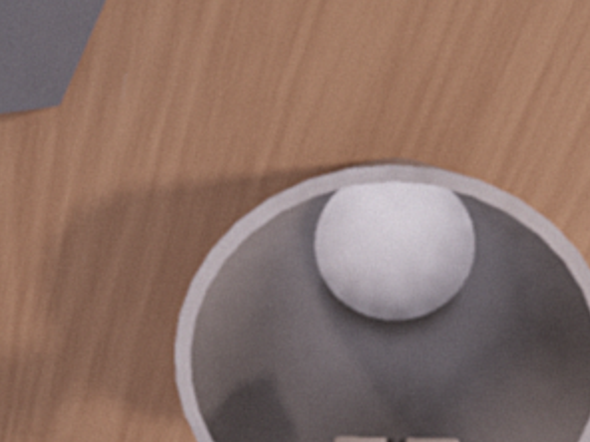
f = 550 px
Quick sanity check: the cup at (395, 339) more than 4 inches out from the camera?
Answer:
Yes.
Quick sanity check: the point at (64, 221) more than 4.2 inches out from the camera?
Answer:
Yes.
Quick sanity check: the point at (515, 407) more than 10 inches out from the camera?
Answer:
No.
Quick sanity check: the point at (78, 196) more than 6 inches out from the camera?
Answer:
Yes.
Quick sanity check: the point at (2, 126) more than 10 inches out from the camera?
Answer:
No.
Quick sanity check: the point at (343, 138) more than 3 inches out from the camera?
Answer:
Yes.
